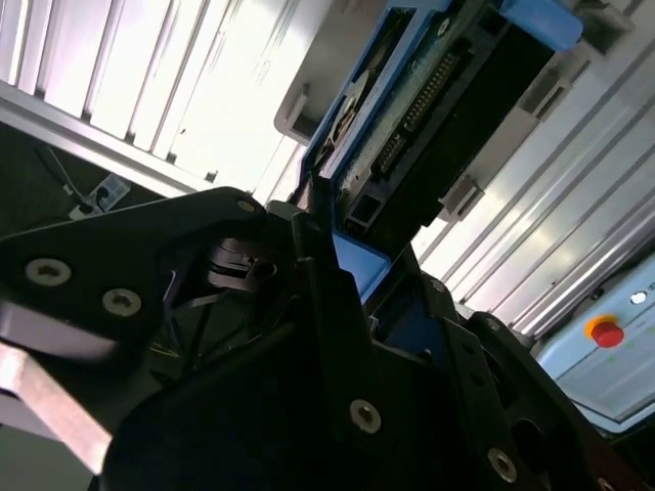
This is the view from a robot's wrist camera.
For the surface at (x=393, y=176) versus the surface at (x=593, y=154), the deeper object is the surface at (x=593, y=154).
The segment joining the surface at (x=373, y=144) and the surface at (x=393, y=176) has a length of 0.017 m.
From the viewpoint of this photo, the surface at (x=501, y=316) is 0.496 m away.
Comparing how far the surface at (x=373, y=144) and the surface at (x=626, y=173) are from the camera, the farther is the surface at (x=626, y=173).
The surface at (x=393, y=368) appears at a camera distance of 0.085 m.
